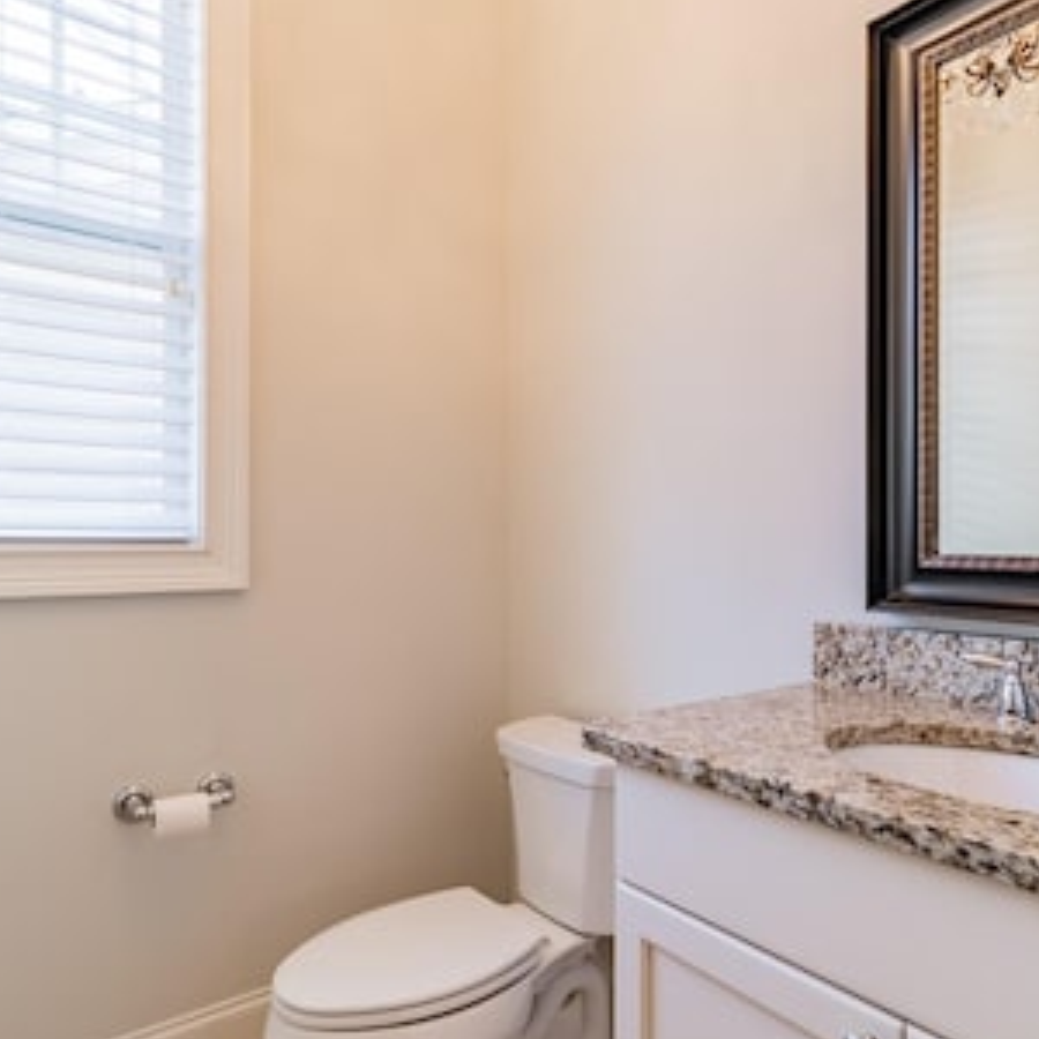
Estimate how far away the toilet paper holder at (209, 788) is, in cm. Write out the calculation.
Edges: (111, 811), (237, 792)
Physical size ≈ 23.6 cm
Size in the image = √((237 − 111)² + (811 − 792)²) = 127 px
Focal length ≈ 850 px
Depth = focal length × physical size / size in the image = 850 × 23.6 / 127 = 158.0 cm
